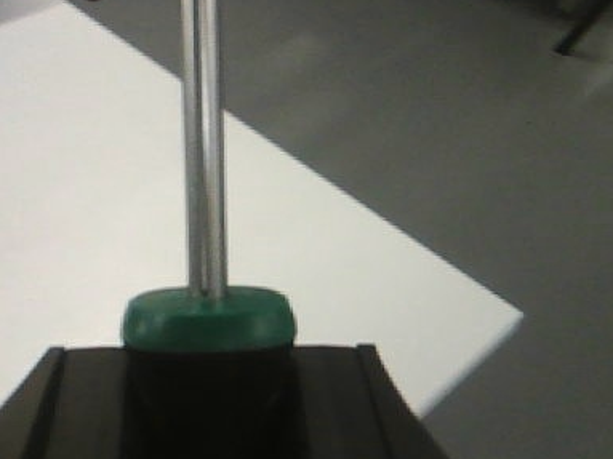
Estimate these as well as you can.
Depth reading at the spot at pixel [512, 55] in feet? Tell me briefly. The spot at pixel [512, 55] sits 7.9 feet from the camera.
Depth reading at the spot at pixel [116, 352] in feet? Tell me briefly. The spot at pixel [116, 352] sits 0.3 feet from the camera.
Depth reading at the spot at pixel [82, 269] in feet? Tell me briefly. The spot at pixel [82, 269] sits 2.0 feet from the camera.
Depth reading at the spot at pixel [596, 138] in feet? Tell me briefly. The spot at pixel [596, 138] sits 7.1 feet from the camera.
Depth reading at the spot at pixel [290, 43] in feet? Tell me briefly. The spot at pixel [290, 43] sits 7.6 feet from the camera.
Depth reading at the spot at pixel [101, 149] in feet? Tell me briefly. The spot at pixel [101, 149] sits 2.3 feet from the camera.
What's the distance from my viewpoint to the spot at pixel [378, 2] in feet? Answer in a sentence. The spot at pixel [378, 2] lies at roughly 8.5 feet from the camera.
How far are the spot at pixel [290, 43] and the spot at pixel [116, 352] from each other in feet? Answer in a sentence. A straight line from the spot at pixel [290, 43] to the spot at pixel [116, 352] would be 7.5 feet long.
